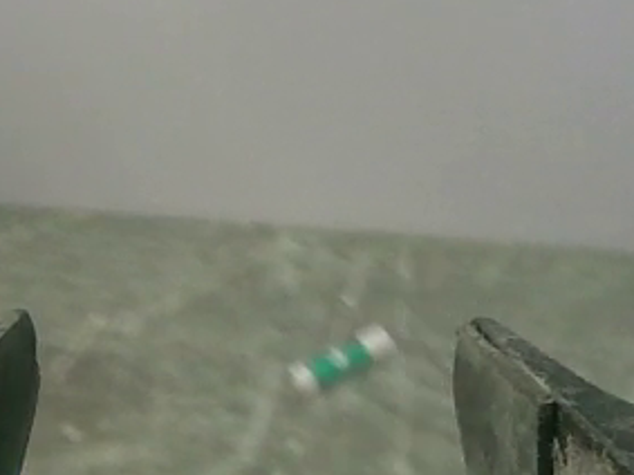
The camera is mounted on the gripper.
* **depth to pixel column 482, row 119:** 0.71m.
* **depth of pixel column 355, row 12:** 0.68m.
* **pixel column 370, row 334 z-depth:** 0.70m.
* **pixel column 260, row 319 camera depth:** 0.75m.
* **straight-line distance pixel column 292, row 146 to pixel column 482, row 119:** 0.17m.
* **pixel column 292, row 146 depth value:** 0.79m.
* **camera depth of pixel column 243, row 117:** 0.78m.
